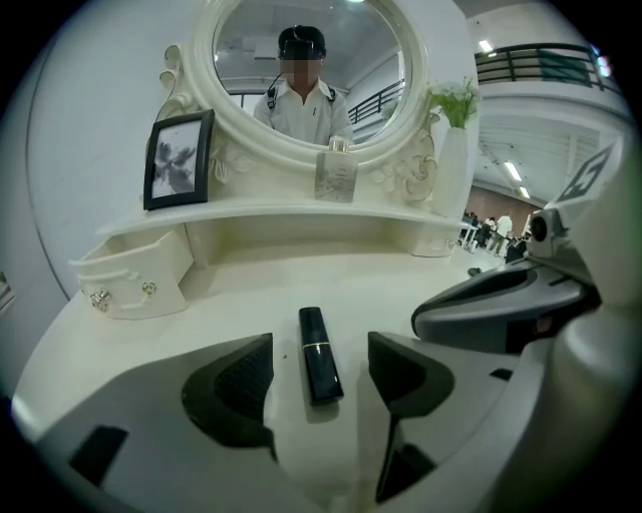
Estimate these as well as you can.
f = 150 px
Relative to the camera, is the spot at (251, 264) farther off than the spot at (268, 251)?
Nope

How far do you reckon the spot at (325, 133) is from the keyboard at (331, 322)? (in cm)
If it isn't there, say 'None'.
None

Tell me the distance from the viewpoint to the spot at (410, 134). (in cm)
25.5

